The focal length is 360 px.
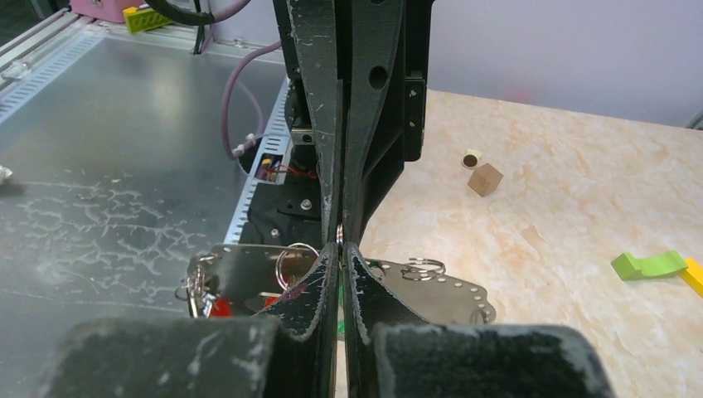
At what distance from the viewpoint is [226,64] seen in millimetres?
639

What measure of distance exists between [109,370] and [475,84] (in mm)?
784

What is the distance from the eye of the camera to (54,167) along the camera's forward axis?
435 millimetres

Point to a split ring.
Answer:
(292, 261)

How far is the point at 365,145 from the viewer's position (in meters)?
0.15

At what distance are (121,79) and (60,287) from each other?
14.73 inches

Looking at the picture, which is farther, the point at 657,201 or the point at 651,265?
the point at 657,201

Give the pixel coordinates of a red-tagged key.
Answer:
[217,307]

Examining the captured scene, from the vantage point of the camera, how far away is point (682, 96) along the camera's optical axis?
712 mm

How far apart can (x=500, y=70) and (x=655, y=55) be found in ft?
0.90

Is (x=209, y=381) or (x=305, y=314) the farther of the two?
(x=305, y=314)

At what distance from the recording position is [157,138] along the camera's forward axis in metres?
0.49

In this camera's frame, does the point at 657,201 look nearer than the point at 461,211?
No

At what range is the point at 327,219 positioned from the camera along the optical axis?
0.507 ft

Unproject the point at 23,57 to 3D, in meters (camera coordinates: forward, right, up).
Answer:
(0.576, -0.532, 0.233)

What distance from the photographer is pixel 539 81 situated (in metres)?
0.71

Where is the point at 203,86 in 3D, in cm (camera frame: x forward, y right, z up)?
(58.5, -24.3, 18.8)

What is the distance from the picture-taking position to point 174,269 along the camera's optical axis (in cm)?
36.7

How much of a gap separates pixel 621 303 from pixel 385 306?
0.46m
